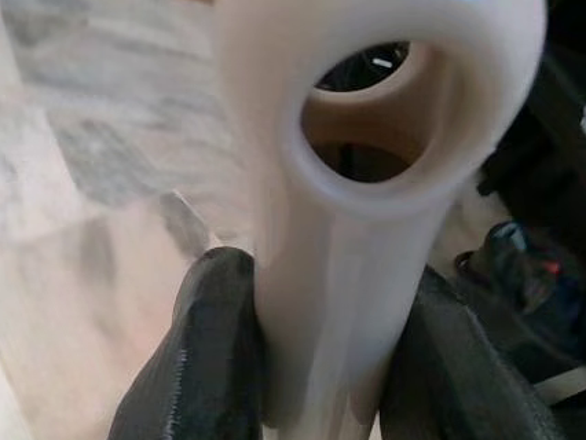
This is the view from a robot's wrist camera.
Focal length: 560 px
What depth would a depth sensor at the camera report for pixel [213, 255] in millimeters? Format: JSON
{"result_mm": 102}

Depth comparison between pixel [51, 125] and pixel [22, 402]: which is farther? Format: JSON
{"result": "pixel [51, 125]"}

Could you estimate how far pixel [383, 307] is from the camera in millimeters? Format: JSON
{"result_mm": 67}

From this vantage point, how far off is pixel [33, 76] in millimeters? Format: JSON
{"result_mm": 1050}

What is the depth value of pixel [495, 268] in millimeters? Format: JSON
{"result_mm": 964}

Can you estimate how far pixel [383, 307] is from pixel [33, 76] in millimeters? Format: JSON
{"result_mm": 1135}

